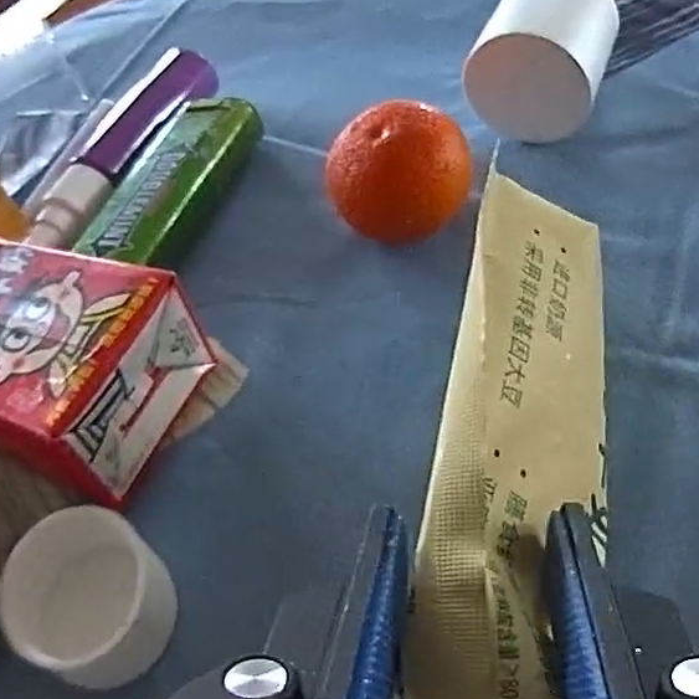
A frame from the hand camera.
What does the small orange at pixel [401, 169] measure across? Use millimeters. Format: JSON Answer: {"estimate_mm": 36}
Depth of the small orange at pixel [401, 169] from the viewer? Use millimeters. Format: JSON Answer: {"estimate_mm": 175}
